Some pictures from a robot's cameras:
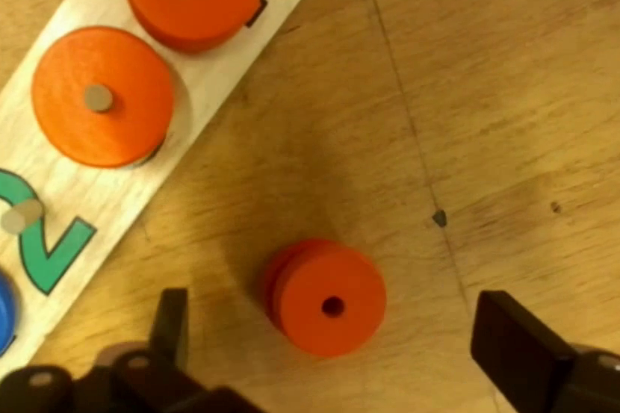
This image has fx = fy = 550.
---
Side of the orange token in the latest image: left.
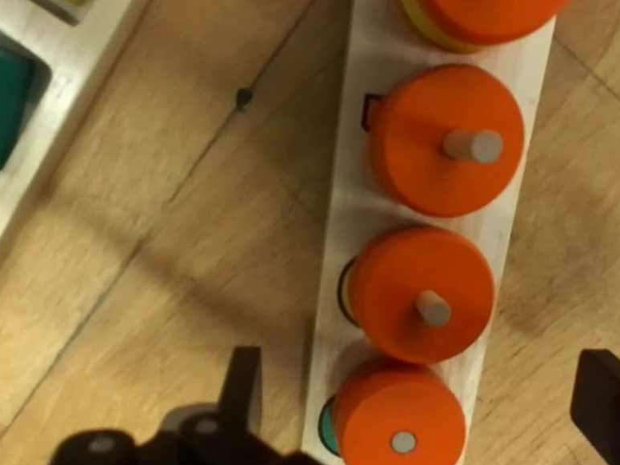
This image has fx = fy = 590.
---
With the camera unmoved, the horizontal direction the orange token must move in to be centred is left.
